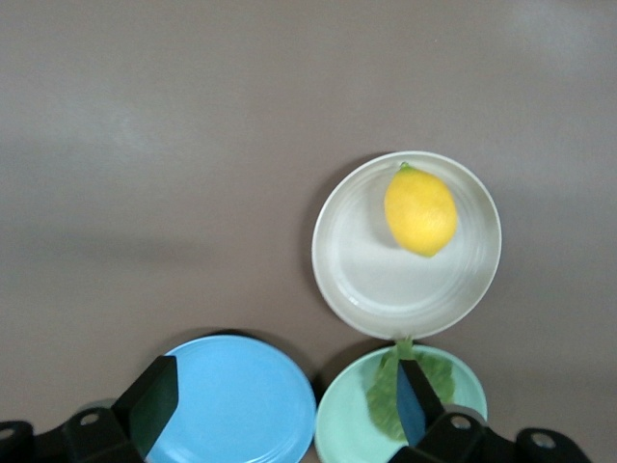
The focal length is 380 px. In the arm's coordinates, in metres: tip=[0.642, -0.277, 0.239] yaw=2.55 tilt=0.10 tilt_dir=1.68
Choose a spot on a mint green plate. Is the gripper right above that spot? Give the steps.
Mint green plate: pixel (348, 438)
Where the gripper would land: (287, 257)
Gap right in the image ≈ 0.064 m
Gap up in the image ≈ -0.219 m
Image right, in the arm's axes = (cos(yaw), sin(yaw)) = (cos(2.55), sin(2.55)) = (-0.830, 0.558)
Image up, in the arm's axes = (-sin(yaw), cos(yaw)) = (-0.558, -0.830)
Move = gap right * image right + gap up * image up = 0.064 * (-0.830, 0.558) + (-0.219) * (-0.558, -0.830) = (0.069, 0.217) m
New position = tip + move = (0.642, -0.277) + (0.069, 0.217) = (0.711, -0.060) m
Distance to move = sqrt(0.069^2 + 0.217^2) = 0.228 m
Lined up (within 0.02 m)? 0.228 >= 0.02, so no
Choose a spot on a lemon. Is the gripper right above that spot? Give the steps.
Lemon: pixel (418, 202)
Where the gripper would land: (287, 257)
Gap right in the image ≈ 0.120 m
Gap up in the image ≈ 0.061 m
Image right, in the arm's axes = (cos(yaw), sin(yaw)) = (cos(2.55), sin(2.55)) = (-0.830, 0.558)
Image up, in the arm's axes = (-sin(yaw), cos(yaw)) = (-0.558, -0.830)
Move = gap right * image right + gap up * image up = 0.120 * (-0.830, 0.558) + 0.061 * (-0.558, -0.830) = (-0.134, 0.016) m
New position = tip + move = (0.642, -0.277) + (-0.134, 0.016) = (0.508, -0.261) m
Distance to move = sqrt((-0.134)^2 + 0.016^2) = 0.135 m
Lined up (within 0.02 m)? 0.135 >= 0.02, so no
